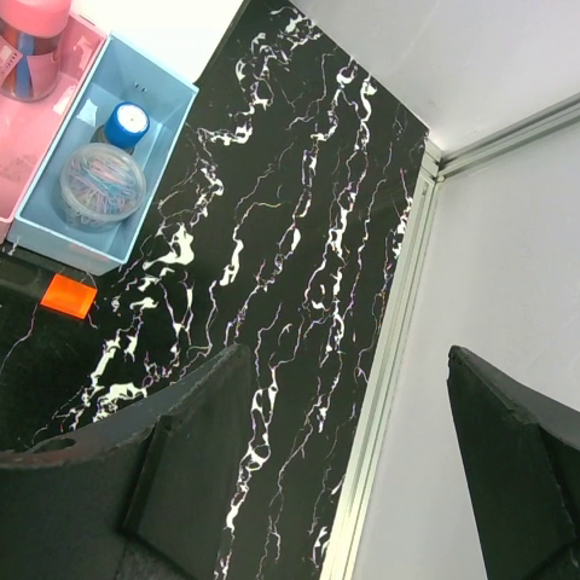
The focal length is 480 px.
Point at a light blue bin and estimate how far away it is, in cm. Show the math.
Pixel: (125, 75)
Endpoints: (59, 261), (159, 65)
Size in the image = sqrt((159 - 59)^2 + (261 - 65)^2) = 220 px
Actual size: about 17.8 cm
Depth = focal length * actual size / size in the image = 480 * 17.8 / 220 = 38.8 cm
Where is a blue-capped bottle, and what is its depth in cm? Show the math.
Pixel: (127, 123)
Endpoints: (112, 144), (139, 106)
Size in the image = sqrt((139 - 112)^2 + (144 - 106)^2) = 47 px
Actual size: about 3.7 cm
Depth = focal length * actual size / size in the image = 480 * 3.7 / 47 = 37.8 cm
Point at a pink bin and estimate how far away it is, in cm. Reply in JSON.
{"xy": [6, 133], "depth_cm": 36.9}
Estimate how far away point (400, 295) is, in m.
0.633
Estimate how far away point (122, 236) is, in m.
0.383
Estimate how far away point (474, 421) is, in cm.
11.7
